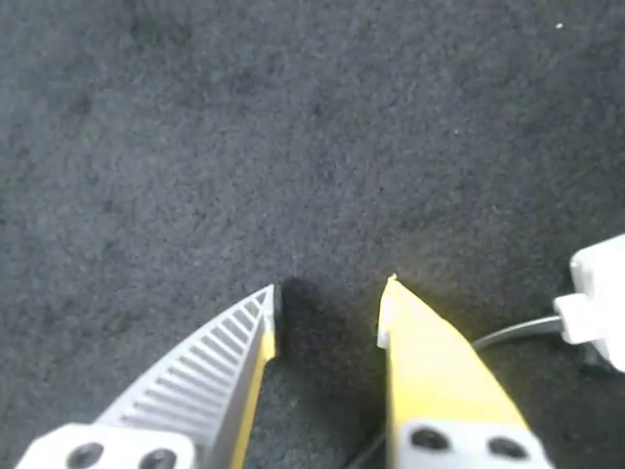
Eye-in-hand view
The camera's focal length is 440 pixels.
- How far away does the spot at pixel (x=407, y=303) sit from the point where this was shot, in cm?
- The depth is 11.5 cm.
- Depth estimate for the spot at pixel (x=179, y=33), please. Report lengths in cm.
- It's roughly 12.4 cm from the lens.
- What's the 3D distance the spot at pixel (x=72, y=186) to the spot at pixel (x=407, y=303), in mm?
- Just about 102 mm.
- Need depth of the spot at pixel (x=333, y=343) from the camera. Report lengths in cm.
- It's roughly 12.7 cm from the lens.
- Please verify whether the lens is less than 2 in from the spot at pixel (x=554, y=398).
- No
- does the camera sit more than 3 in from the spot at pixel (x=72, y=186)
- Yes
